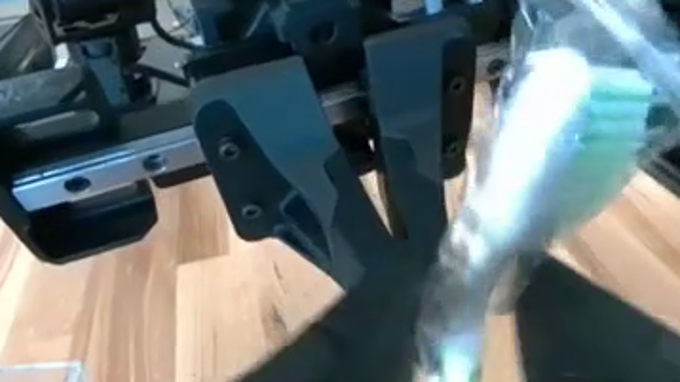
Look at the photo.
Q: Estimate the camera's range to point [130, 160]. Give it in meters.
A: 0.167 meters
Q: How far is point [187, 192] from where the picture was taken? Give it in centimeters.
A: 46.6 centimeters
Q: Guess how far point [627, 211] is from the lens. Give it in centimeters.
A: 37.7 centimeters
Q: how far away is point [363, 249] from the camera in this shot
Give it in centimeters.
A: 14.2 centimeters
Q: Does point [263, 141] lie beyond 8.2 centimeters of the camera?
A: yes
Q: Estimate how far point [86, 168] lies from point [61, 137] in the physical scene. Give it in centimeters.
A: 1.0 centimeters
